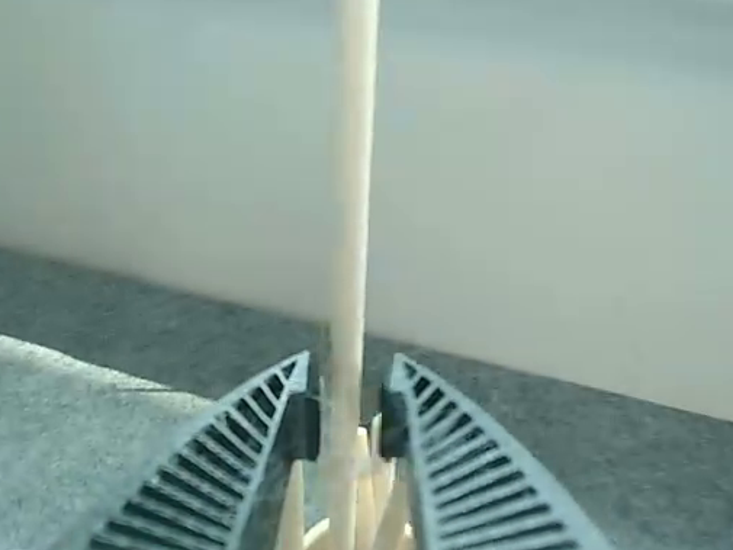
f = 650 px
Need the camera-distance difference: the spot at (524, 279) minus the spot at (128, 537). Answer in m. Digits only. 0.306
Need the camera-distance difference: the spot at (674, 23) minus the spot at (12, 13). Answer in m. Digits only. -0.108
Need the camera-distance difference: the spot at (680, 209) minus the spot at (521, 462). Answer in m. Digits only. 0.236
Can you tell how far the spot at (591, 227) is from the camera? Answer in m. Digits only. 0.354
